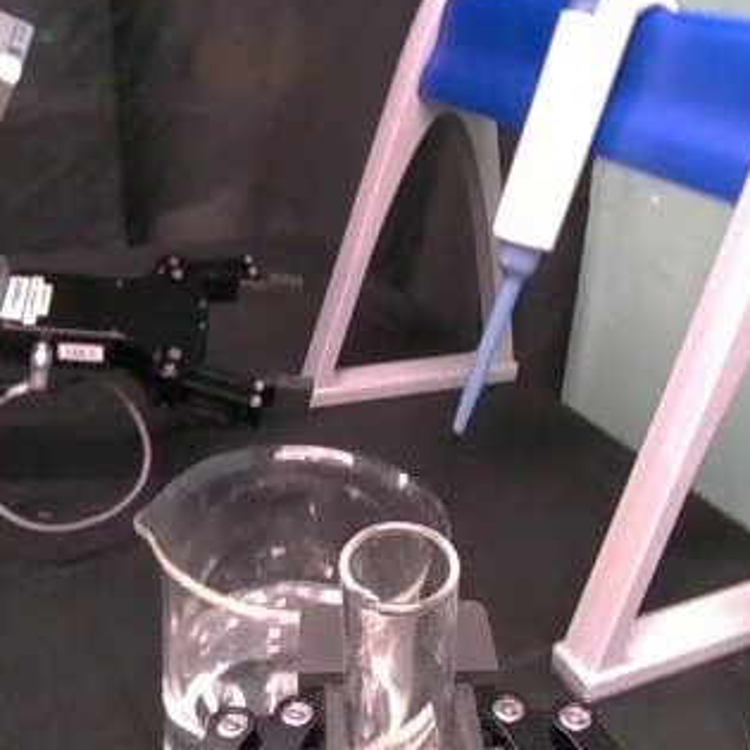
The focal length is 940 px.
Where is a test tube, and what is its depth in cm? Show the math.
Position in the image: (401, 570)
Endpoints: (346, 672), (453, 672)
Apparent size = 453 − 346 = 107 px
Physical size ≈ 1.6 cm
Depth = focal length × physical size / apparent size = 940 × 1.6 / 107 = 14.1 cm
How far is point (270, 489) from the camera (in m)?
0.331
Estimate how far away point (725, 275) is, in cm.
34.7
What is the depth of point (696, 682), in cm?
41.0
